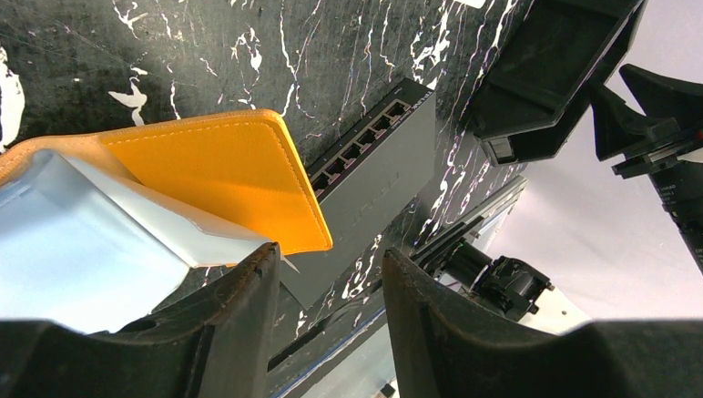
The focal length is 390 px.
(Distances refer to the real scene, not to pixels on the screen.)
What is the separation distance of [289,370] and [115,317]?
282 millimetres

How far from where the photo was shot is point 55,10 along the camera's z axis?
0.113 m

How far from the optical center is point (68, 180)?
129 millimetres

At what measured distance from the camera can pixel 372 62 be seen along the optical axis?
0.792 feet

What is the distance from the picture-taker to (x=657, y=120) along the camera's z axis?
0.314 m

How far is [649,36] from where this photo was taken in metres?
0.620

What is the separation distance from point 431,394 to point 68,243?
0.455 feet

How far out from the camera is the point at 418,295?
0.305 feet

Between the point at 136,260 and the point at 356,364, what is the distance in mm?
513

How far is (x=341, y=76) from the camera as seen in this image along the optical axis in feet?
0.741

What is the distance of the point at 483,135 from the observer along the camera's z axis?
14.61 inches

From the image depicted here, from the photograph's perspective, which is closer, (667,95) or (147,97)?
(147,97)

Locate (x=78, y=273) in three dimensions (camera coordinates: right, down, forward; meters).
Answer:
(-0.109, 0.030, 0.150)

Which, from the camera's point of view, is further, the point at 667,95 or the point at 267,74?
the point at 667,95

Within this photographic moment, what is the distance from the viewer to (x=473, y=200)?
2.013 feet

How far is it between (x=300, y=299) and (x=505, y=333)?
231 mm

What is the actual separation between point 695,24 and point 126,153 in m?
0.767

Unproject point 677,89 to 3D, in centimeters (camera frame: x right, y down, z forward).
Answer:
(27.7, -9.3, 34.4)

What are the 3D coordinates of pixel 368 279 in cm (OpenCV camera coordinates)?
(1.9, 9.1, 44.8)

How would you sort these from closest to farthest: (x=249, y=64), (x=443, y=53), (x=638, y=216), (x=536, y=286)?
(x=249, y=64) < (x=443, y=53) < (x=536, y=286) < (x=638, y=216)

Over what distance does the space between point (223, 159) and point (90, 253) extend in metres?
0.079

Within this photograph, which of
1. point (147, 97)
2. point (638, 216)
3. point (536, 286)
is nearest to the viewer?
point (147, 97)

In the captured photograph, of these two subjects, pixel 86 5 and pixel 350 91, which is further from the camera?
pixel 350 91
